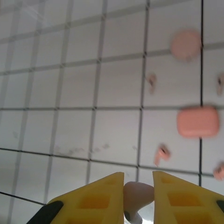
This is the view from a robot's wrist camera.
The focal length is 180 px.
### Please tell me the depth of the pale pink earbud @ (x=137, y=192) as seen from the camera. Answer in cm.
Approx. 9.2 centimeters.

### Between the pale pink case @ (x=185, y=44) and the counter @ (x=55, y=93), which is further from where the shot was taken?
The counter.

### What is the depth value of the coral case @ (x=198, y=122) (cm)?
Approx. 27.3 centimeters.

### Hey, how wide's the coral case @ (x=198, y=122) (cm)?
Approx. 6.0 centimeters.

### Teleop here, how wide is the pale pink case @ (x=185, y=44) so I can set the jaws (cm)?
Approx. 4.8 centimeters.

